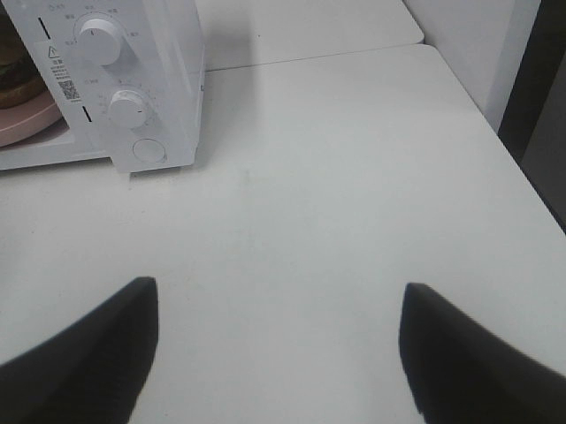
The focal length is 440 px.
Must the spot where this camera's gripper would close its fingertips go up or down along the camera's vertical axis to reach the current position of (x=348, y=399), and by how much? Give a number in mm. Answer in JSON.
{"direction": "down", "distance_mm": 126}

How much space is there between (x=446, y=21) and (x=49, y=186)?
57.4 cm

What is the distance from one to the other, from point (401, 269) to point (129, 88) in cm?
31.6

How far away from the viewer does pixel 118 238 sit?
47.9cm

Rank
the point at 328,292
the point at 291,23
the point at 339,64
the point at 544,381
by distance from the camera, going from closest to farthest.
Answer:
the point at 544,381 < the point at 328,292 < the point at 339,64 < the point at 291,23

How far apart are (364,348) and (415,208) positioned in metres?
0.167

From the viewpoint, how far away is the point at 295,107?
0.608 meters

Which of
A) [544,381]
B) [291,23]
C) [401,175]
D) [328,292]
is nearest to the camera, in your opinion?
[544,381]

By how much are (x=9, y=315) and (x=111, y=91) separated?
0.236 metres

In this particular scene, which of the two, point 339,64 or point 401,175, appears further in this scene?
point 339,64

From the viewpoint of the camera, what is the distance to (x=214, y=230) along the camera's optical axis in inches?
18.56

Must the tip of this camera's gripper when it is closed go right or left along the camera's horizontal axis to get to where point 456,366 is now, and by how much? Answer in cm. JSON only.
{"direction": "right", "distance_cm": 3.5}

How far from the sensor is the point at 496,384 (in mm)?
78

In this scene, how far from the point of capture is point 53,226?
1.636 ft

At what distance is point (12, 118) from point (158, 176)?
0.181 metres

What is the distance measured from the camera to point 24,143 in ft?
1.738

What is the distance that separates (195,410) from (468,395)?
0.310 meters

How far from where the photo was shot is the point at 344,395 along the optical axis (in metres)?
0.346

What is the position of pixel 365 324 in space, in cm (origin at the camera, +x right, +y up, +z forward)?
(7.1, -11.1, 38.4)

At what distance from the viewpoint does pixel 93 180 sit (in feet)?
1.785

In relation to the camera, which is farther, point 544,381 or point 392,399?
point 392,399

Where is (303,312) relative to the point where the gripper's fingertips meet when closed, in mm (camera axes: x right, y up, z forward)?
(18, -73, 277)

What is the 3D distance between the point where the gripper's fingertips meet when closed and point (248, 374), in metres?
0.271

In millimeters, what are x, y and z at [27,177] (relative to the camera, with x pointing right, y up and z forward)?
(-318, 23, 556)

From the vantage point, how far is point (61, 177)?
551mm

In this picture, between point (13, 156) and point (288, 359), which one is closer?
point (288, 359)

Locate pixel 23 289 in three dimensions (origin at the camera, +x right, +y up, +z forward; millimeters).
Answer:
(-259, -93, 445)
